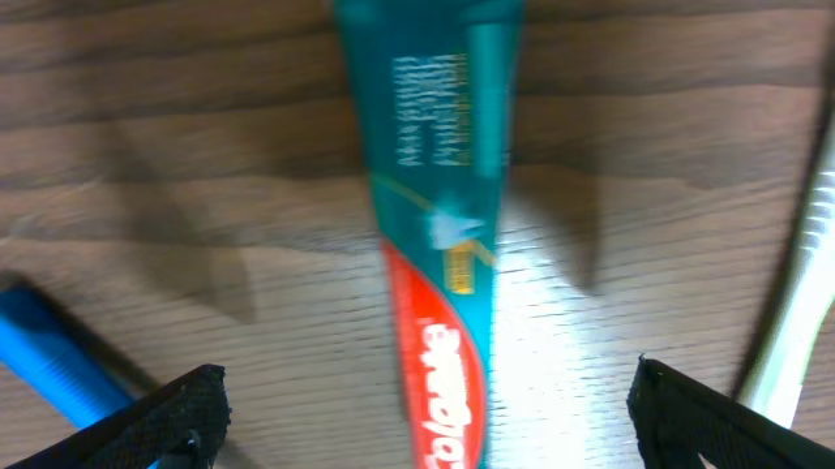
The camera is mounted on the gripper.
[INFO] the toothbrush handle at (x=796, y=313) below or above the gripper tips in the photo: Above.
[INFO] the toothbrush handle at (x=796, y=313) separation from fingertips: 104 mm.
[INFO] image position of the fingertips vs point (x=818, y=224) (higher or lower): Lower.
